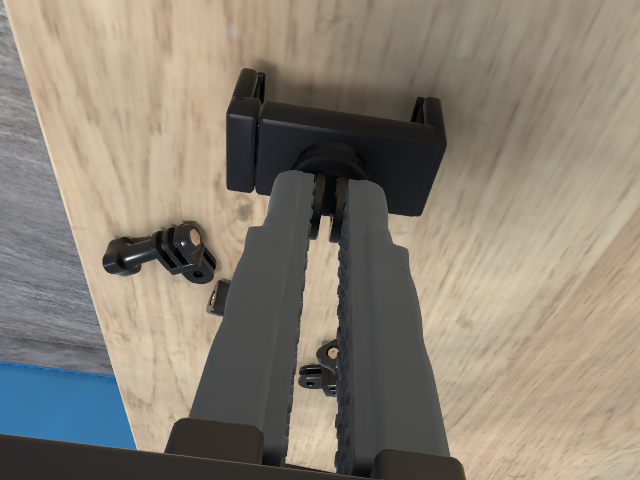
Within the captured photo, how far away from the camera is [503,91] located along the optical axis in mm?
193

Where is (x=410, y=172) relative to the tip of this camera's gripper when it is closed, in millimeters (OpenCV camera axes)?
(26, -10, 7)

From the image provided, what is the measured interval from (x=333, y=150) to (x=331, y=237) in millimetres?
26

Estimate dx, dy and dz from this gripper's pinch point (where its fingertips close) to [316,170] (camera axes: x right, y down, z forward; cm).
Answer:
(-0.3, -0.9, -0.3)

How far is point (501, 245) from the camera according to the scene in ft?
0.818

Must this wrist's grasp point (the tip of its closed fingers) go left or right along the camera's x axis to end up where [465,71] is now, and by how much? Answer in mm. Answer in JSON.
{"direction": "right", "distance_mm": 47}

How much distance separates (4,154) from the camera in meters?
1.411

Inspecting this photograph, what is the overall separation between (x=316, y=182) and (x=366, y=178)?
16 millimetres

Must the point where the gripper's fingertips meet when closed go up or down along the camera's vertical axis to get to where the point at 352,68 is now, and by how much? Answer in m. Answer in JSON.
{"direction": "up", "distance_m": 0.047}

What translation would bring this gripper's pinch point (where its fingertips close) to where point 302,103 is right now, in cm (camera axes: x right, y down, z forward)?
(-0.9, -3.8, 3.5)

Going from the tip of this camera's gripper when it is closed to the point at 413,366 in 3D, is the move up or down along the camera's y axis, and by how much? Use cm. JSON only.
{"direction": "down", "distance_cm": 3.3}

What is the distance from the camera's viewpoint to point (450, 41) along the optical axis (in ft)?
0.594

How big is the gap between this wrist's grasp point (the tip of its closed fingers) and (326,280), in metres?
0.115

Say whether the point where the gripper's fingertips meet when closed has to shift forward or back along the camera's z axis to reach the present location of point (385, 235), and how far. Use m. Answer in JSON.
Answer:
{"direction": "back", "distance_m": 0.033}

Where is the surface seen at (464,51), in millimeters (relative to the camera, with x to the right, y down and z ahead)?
(48, -63, 183)

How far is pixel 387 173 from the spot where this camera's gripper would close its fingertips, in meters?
0.023

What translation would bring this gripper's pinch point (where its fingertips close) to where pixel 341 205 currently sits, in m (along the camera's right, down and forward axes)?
(0.004, 0.002, -0.012)

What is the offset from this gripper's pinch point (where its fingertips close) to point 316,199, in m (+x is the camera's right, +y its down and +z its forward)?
(-0.003, 0.000, -0.012)

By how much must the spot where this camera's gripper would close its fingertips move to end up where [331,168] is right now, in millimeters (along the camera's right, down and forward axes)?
(1, -9, -4)
